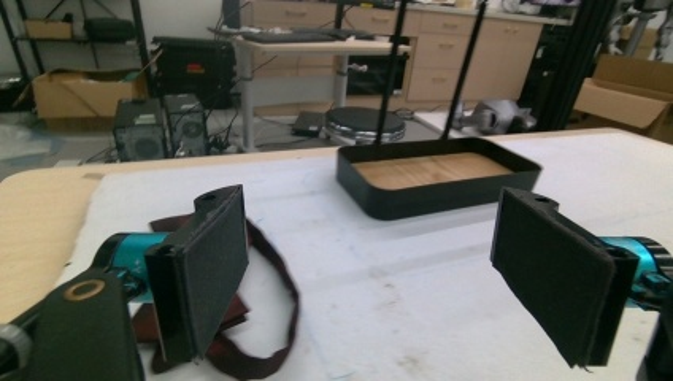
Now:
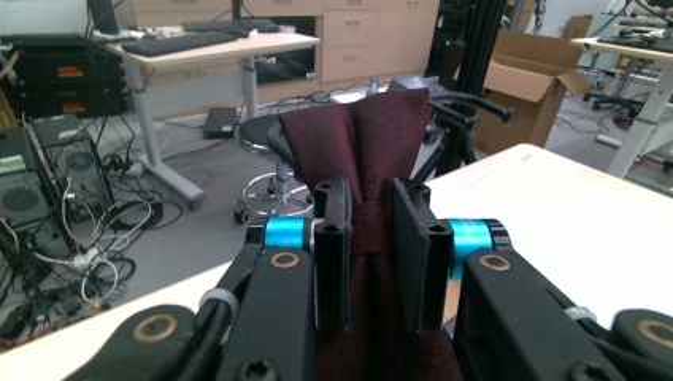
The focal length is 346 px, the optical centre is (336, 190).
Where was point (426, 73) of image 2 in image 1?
[517, 103]
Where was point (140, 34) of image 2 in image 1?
[257, 30]
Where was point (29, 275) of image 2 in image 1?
hidden
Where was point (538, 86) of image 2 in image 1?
[647, 111]
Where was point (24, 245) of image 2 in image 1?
hidden
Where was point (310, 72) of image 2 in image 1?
[397, 89]
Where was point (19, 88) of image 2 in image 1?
[157, 78]
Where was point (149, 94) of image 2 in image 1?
[254, 84]
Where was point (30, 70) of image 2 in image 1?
[168, 65]
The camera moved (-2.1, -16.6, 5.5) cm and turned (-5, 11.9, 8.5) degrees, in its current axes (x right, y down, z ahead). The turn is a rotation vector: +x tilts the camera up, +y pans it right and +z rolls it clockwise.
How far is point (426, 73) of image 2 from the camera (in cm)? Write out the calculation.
Same point in image 1: (517, 103)
Lens distortion: small
With the camera's turn undone = (517, 103) rotated by (5, -11.9, -8.5) degrees = (421, 59)
Parallax in y = 59 - 73 = -14 px
Pixels from centre = 59 - 190 = -131 px
Depth = (focal length * move down - pixels from centre * move ahead) / parallax = (346 * (-16.6) - (-131) * 5.5) / (-14) = (-5743.6 - (-720.5)) / (-14) = -5023.1 / (-14) = 358.8 cm
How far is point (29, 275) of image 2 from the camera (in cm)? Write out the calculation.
Same point in image 1: hidden, so can't triangulate
Estimated depth ≈ 109.0 cm
